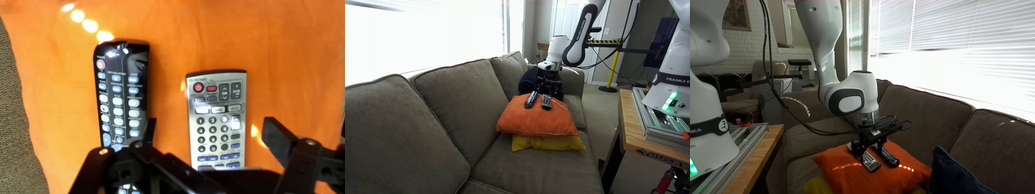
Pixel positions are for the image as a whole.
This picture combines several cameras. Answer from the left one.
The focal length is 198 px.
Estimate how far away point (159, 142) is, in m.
0.187
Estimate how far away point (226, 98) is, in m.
0.168
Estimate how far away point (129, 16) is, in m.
0.178
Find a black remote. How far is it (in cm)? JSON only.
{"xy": [121, 89], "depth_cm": 16.3}
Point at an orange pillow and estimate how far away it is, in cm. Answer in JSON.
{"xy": [172, 48], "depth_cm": 17.3}
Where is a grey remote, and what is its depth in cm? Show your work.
Location: (216, 113)
Opposite edges: (188, 121), (245, 118)
Size in the image = sqrt((245 - 188)**2 + (121 - 118)**2) = 57 px
Actual size ~ 5.0 cm
Distance from the camera = focal length * actual size / size in the image = 198 * 5.0 / 57 = 17.4 cm
